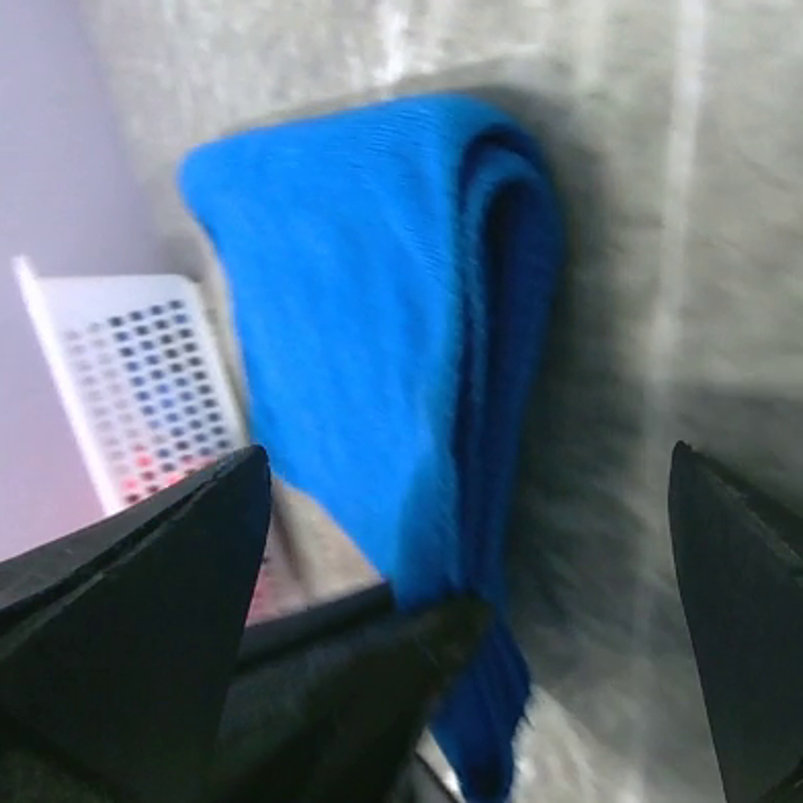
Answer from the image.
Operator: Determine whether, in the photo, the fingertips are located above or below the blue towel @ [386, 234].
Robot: below
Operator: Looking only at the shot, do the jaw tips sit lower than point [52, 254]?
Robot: yes
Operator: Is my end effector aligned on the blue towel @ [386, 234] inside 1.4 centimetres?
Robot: no
